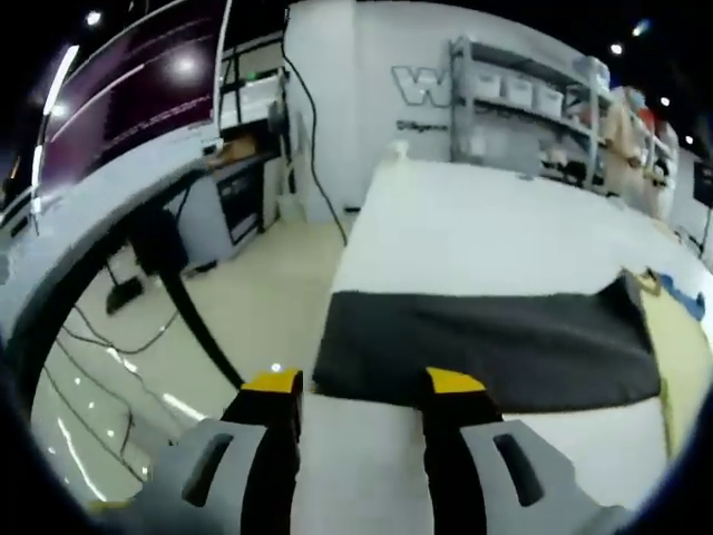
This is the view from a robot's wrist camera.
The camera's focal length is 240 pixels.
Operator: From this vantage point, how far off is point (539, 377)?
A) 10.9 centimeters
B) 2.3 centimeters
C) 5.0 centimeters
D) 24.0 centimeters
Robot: A
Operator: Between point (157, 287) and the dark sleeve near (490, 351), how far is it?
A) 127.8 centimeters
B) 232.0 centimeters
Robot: B
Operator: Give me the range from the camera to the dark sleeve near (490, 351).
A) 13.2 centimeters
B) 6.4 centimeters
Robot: A
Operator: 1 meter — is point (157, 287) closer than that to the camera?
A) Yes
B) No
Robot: B
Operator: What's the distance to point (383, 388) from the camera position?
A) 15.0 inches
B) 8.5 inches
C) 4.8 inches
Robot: C
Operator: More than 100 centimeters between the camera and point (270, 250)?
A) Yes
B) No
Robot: A
